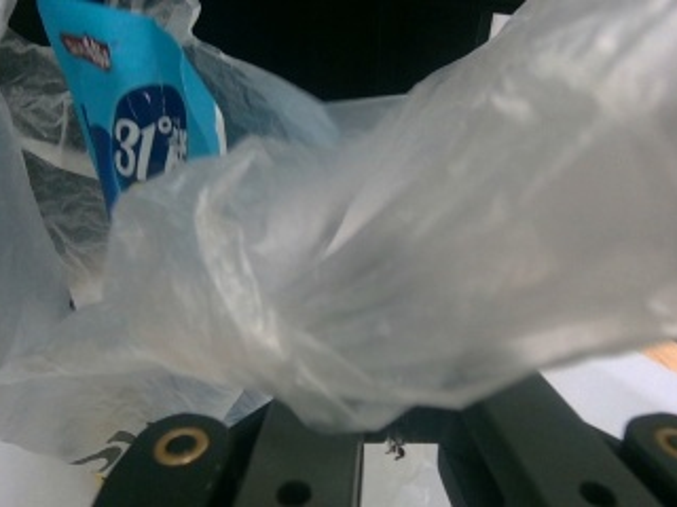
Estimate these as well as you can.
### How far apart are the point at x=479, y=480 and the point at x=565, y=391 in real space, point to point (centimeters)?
32.4

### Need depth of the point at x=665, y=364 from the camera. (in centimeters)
37.0

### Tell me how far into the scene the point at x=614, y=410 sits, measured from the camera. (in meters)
0.328

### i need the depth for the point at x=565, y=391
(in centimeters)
34.1

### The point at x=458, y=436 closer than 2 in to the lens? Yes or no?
no

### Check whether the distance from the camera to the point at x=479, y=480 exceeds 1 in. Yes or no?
yes

